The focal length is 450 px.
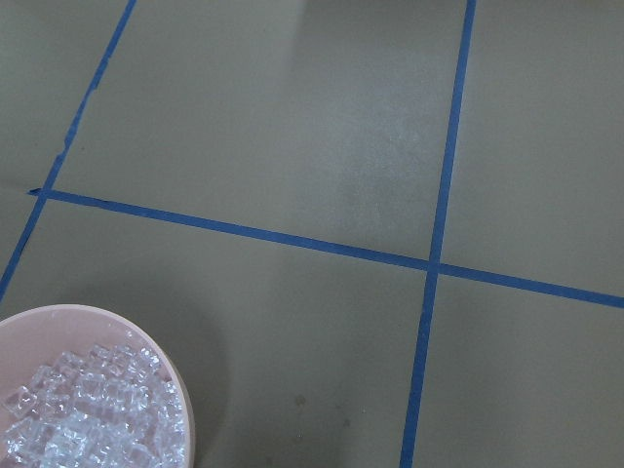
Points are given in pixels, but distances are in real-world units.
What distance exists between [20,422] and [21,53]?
0.42 metres

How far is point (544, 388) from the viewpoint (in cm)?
38.7

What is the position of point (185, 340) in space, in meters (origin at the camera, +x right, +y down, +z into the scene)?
(-0.117, 0.100, 0.414)

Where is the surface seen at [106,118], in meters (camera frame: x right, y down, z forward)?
(-0.229, -0.127, 0.501)

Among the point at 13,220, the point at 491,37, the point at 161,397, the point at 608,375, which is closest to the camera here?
the point at 161,397

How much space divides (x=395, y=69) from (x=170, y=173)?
0.892 ft

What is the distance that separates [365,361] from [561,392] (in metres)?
0.17

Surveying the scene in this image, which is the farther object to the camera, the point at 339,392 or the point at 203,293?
the point at 203,293

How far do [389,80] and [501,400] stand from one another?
0.34 m

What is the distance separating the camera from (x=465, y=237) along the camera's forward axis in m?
0.43

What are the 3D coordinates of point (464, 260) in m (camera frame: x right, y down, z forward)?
(0.143, 0.027, 0.427)

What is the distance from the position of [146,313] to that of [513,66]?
1.524 ft

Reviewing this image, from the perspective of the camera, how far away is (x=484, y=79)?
0.49 m

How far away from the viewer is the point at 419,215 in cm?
44.4

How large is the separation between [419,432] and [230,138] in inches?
13.36

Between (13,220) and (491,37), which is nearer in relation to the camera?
(13,220)

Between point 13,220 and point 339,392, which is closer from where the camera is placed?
point 339,392

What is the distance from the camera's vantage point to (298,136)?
1.578 feet

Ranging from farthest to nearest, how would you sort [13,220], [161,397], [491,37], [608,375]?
[491,37]
[13,220]
[608,375]
[161,397]

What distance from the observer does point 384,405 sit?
38.8 cm

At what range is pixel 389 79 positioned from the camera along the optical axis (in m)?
0.50

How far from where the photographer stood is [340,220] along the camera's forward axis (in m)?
0.45

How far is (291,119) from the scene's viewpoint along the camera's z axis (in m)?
0.49
